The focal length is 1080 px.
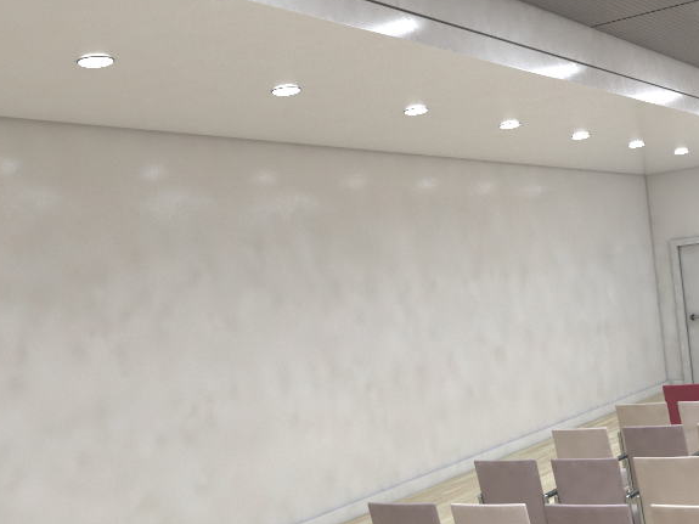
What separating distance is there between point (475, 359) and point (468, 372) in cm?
24

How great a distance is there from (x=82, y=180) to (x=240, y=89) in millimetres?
1451

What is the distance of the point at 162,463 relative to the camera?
26.9ft

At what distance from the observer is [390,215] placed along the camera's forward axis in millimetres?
11177

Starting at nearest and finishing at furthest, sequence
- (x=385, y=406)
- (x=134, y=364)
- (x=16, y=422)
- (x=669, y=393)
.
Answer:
1. (x=16, y=422)
2. (x=134, y=364)
3. (x=669, y=393)
4. (x=385, y=406)

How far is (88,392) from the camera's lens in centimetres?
772

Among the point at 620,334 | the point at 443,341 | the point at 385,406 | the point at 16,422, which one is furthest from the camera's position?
the point at 620,334

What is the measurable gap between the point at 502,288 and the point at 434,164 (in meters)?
1.93

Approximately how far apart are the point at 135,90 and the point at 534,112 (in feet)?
13.2

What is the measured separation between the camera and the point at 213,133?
892 centimetres

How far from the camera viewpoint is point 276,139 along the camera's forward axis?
958 centimetres

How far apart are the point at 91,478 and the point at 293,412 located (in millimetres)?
2309

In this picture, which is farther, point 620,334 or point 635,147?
point 620,334

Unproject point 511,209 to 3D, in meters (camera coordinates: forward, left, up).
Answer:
(13.42, -2.02, 0.65)

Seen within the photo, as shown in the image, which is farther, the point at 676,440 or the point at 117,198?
the point at 117,198

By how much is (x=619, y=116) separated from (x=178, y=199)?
446 centimetres

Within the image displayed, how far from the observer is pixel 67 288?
770cm

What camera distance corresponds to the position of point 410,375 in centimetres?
1112

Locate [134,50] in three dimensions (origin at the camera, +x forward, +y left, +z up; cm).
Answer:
(603, 116, 114)

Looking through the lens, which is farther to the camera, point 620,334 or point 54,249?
point 620,334

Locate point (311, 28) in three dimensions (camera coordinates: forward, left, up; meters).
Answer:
(5.97, 0.20, 1.26)

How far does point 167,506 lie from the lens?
8.18 metres

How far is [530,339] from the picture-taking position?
13.5 meters
